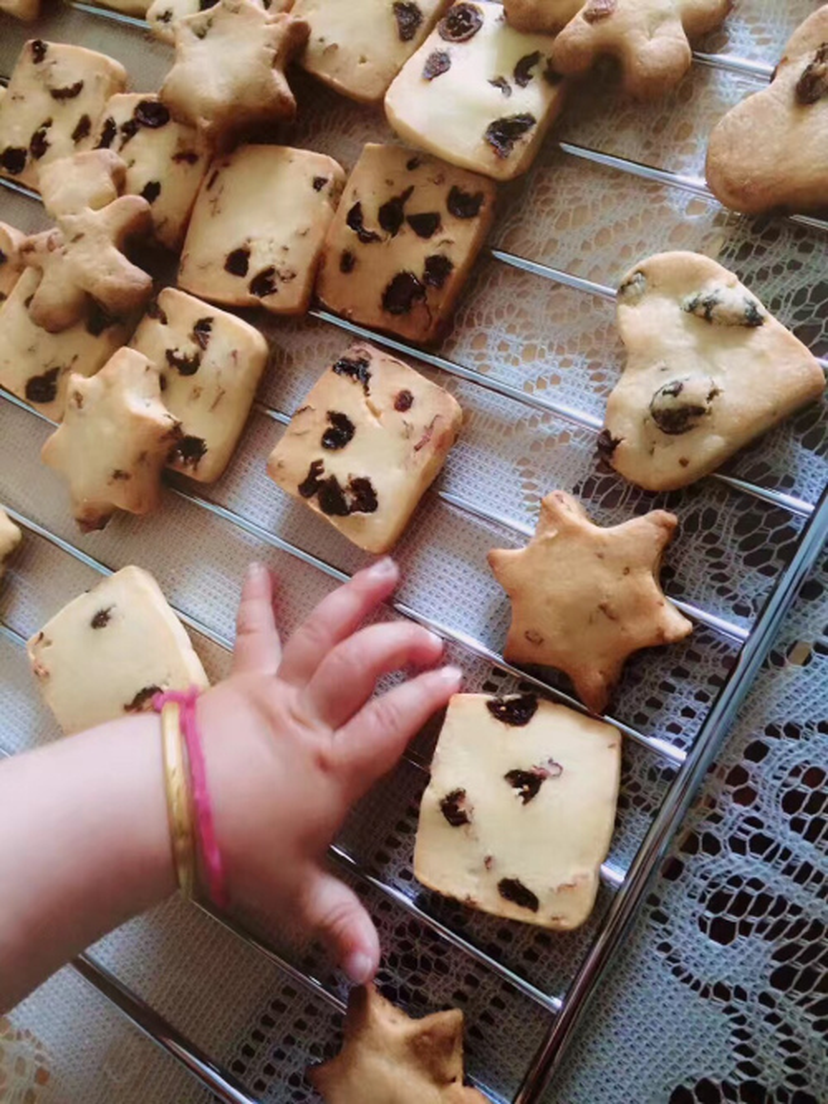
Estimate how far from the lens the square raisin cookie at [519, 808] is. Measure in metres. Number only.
0.329
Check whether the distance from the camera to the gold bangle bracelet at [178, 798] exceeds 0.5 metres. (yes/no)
no
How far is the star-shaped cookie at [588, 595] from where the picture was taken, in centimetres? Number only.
33.2
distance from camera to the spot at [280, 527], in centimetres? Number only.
37.6
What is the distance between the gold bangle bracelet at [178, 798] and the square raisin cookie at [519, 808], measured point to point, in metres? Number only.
0.075
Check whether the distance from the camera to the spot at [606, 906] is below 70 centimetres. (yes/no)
yes
